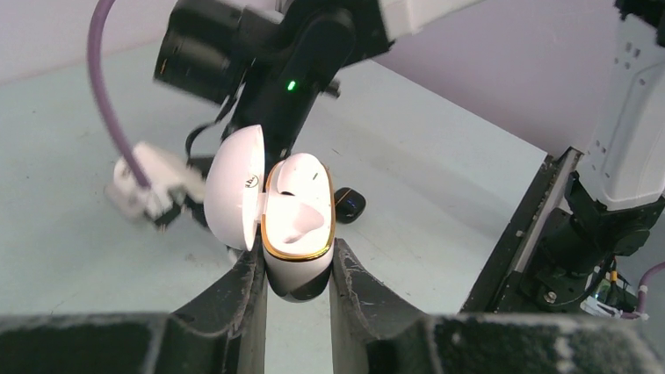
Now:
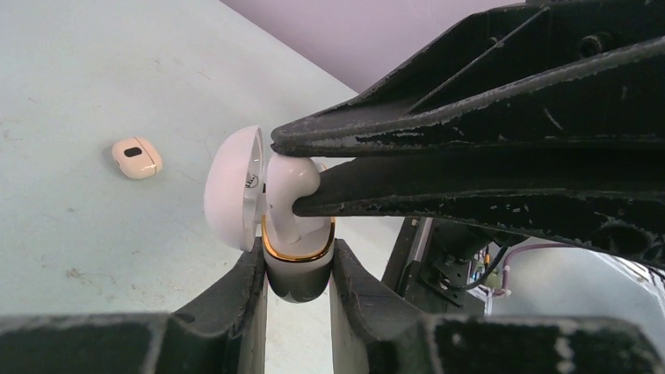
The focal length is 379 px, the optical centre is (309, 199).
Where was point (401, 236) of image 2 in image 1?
[500, 246]
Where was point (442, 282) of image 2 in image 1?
[546, 295]
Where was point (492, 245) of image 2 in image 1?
[618, 259]
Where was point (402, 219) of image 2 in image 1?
[504, 230]
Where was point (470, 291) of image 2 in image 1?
[586, 309]
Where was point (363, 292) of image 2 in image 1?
on the gripper
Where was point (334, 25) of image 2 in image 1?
[433, 41]
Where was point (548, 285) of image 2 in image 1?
out of view
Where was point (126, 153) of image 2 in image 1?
hidden
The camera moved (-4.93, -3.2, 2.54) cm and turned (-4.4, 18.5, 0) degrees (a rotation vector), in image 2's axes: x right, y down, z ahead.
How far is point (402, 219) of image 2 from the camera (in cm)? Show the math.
In image 1: (504, 230)
Lens distortion: small
With the camera's turn undone = (504, 230) rotated by (4.4, -18.5, 0) degrees = (367, 199)
Shift in x = 367 − 402 = -35 px
Pixels from centre = 367 − 309 = 58 px
Depth = (focal length × move right − pixels from centre × move ahead) / shift = (379 × (-4.93) − 58 × 2.54) / (-35) = (-1868.47 − 147.32) / (-35) = -2015.79 / (-35) = 57.6 cm
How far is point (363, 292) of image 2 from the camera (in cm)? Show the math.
In image 1: it moves with the camera, so can't triangulate
Depth ≈ 8.9 cm
